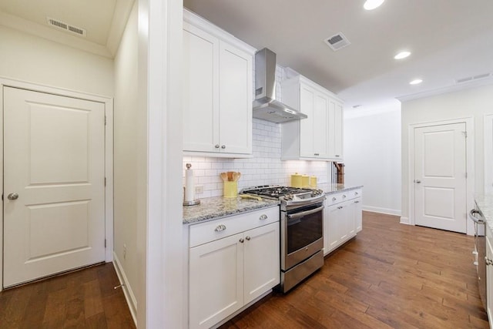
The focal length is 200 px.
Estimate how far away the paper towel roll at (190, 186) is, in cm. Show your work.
Edge pixels: (189, 168), (189, 202)
True size ≈ 30.1 cm
Size in pixels = 202 − 168 = 34 px
Depth = focal length × true size / size in pixels = 200 × 30.1 / 34 = 177.1 cm
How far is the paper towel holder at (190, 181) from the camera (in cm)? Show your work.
Edge pixels: (190, 163), (190, 205)
True size ≈ 37.6 cm
Size in pixels = 205 − 163 = 42 px
Depth = focal length × true size / size in pixels = 200 × 37.6 / 42 = 179.0 cm
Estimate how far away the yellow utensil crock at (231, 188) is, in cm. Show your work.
Edge pixels: (230, 181), (230, 197)
True size ≈ 18.4 cm
Size in pixels = 197 − 181 = 16 px
Depth = focal length × true size / size in pixels = 200 × 18.4 / 16 = 230.0 cm
